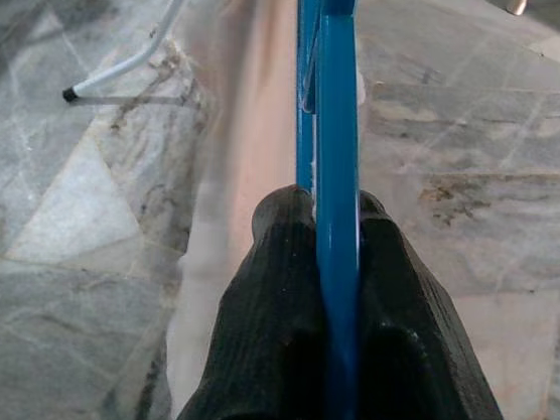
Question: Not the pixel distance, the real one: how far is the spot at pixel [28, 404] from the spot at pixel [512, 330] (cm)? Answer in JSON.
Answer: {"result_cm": 89.0}

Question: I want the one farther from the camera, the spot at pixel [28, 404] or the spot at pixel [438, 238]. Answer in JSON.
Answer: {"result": "spot at pixel [438, 238]"}

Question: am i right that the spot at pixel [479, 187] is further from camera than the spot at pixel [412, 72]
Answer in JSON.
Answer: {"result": false}

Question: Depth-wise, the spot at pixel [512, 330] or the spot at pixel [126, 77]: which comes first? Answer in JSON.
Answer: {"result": "spot at pixel [512, 330]"}

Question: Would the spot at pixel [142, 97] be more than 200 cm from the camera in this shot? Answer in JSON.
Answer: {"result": false}

